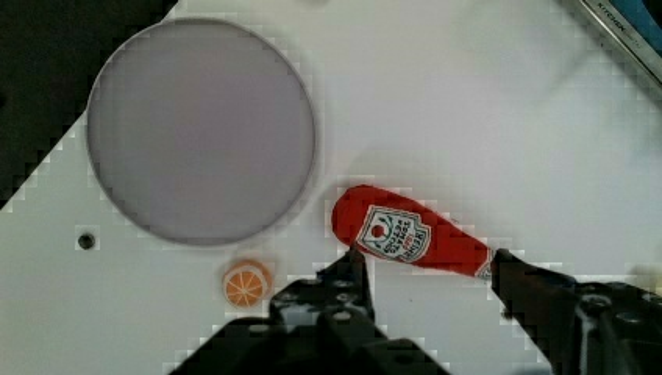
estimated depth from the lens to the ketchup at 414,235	0.503 metres
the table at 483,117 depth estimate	0.548 metres
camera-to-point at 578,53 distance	0.551 metres
